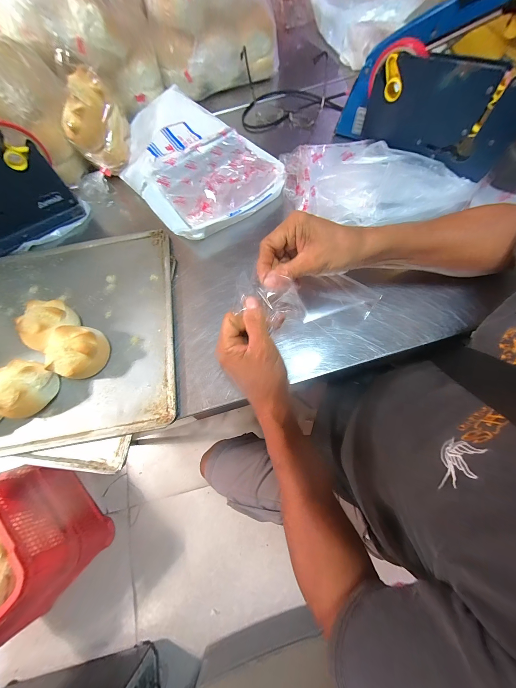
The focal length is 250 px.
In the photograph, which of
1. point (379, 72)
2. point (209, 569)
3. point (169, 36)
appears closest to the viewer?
point (379, 72)

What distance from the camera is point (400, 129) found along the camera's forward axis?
0.403 meters

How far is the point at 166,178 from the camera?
45.6cm

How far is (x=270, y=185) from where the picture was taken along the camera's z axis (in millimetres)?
446

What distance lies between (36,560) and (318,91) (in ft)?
4.222

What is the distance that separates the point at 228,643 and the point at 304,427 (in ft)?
2.633

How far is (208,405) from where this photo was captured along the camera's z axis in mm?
336

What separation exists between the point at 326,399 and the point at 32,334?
46.4 cm

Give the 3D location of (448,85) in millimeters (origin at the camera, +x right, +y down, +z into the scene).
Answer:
(250, -338, 329)

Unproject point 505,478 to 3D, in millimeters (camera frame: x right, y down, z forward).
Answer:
(155, 84, 158)

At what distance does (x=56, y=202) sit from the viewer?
1.477ft

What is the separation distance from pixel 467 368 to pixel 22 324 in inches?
21.24

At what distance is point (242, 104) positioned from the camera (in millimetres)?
543

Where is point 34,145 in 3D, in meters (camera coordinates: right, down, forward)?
(-0.342, -0.304, 0.384)

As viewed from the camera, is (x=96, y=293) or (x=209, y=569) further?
(x=209, y=569)

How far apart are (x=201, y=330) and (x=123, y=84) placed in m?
0.521

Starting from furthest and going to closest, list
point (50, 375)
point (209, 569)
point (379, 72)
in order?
point (209, 569), point (379, 72), point (50, 375)

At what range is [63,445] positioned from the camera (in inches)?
12.67

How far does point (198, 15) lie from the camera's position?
449mm

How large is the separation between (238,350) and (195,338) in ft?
0.399

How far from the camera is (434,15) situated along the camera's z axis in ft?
1.080

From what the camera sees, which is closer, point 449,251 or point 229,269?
point 449,251

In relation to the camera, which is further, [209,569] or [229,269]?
[209,569]
